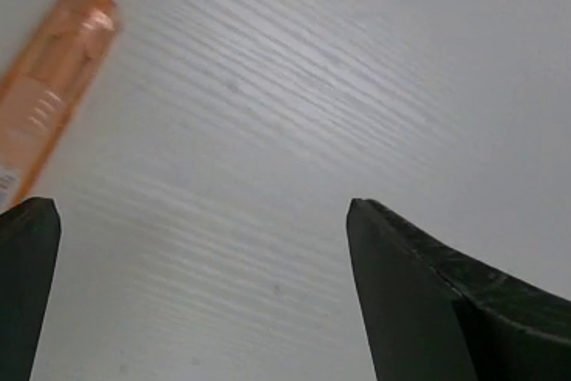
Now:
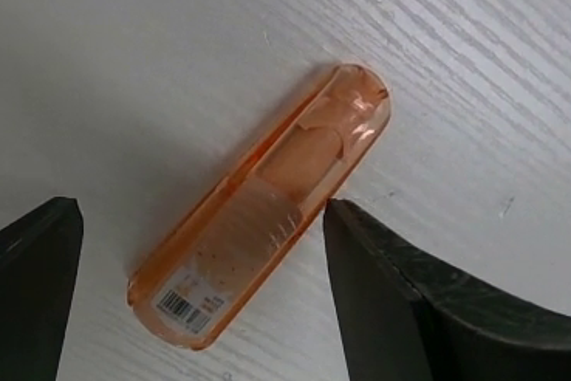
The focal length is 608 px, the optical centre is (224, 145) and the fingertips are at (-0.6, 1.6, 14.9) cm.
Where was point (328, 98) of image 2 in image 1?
[69, 11]
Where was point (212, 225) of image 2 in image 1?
out of view
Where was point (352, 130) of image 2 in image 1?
[93, 34]
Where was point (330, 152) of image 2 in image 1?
[80, 52]
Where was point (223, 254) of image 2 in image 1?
[7, 139]
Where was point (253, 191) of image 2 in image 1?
[23, 87]
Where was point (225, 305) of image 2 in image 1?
[16, 182]
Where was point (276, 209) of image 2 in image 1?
[44, 98]
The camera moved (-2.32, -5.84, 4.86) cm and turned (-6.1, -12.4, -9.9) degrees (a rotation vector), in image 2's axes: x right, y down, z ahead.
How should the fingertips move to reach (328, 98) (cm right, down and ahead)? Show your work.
Match in image 1: (69, 11)
Lens distortion: small
Corrected for the turn = (69, 11) rotated by (6.1, 12.4, 9.9) degrees = (231, -68)
Disparity in y = -68 - 98 = -166 px
Pixels from centre = -68 - 145 = -213 px
Depth = (focal length · move down - pixels from centre · move ahead) / disparity = (608 · (-5.84) - (-213) · 4.86) / (-166) = (-3550.72 - (-1035.18)) / (-166) = -2515.54 / (-166) = 15.2 cm
Right of the camera = (x - centre x) · depth / focal length = (328 - 224) · 15.2 / 608 = 2.6 cm
Down from the camera = (y - centre y) · depth / focal length = (98 - 145) · 15.2 / 608 = -1.2 cm
Offset = (right, down, depth) - fingertips = (2.6, -1.2, 15.2) - (-0.6, 1.6, 14.9) = (3.2, -2.8, 0.3) cm
Would the fingertips close on that exact spot? no
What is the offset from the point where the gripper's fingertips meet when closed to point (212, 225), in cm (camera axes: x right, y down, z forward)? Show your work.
Match in image 1: out of view, so can't triangulate
Depth ≈ 15.2 cm
Right of the camera = (x - centre x) · depth / focal length = (212 - 224) · 15.2 / 608 = -0.3 cm
Down from the camera = (y - centre y) · depth / focal length = (225 - 145) · 15.2 / 608 = 2.0 cm
Offset = (right, down, depth) - fingertips = (-0.3, 2.0, 15.2) - (-0.6, 1.6, 14.9) = (0.3, 0.4, 0.3) cm
Would the fingertips close on that exact spot? yes
